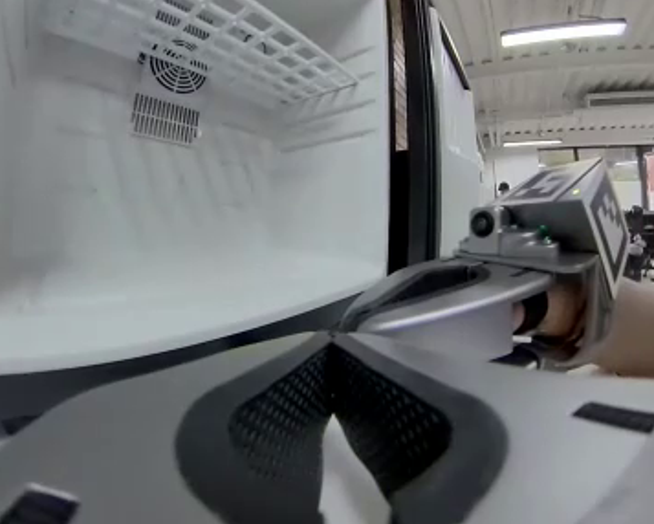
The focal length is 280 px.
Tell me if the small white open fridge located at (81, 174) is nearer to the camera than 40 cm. Yep
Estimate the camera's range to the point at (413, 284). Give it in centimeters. 16 cm
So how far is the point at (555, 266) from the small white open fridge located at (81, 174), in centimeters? 40 cm
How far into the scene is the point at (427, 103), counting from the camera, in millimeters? 277 mm
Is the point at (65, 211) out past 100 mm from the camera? Yep
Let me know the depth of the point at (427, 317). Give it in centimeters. 12 cm
